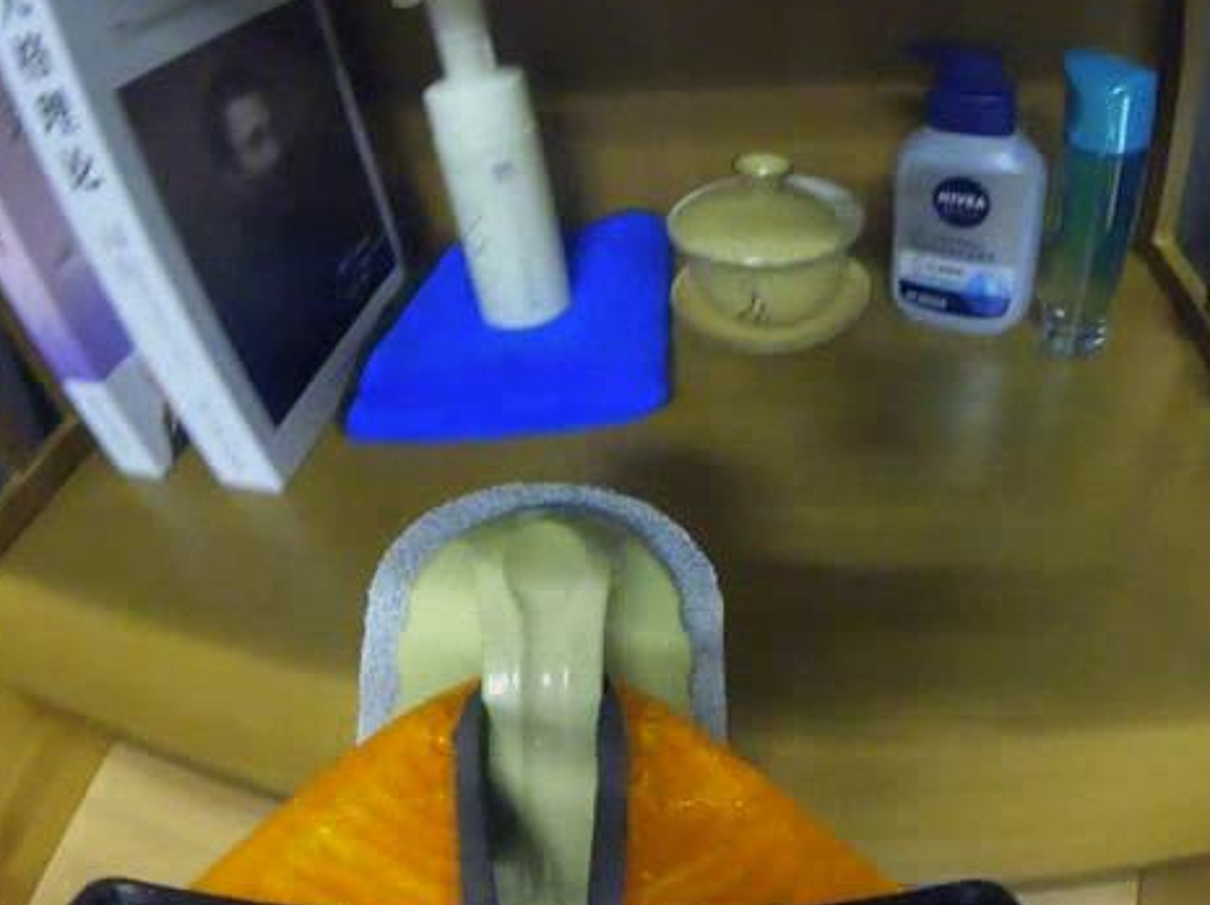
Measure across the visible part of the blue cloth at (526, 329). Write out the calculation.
True span ≈ 12.7 cm
Edges: (376, 348), (667, 312)
Apparent span = √((667 − 376)² + (348 − 312)²) = 293 px
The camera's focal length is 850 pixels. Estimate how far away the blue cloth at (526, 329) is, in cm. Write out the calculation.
Depth = focal length × true span / apparent span = 850 × 12.7 / 293 = 36.8 cm
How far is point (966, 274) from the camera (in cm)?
31.8
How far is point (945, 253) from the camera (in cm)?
31.8
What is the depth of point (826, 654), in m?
0.232
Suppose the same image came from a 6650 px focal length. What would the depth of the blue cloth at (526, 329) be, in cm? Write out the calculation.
Depth = focal length × true span / apparent span = 6650 × 12.7 / 293 = 288.2 cm
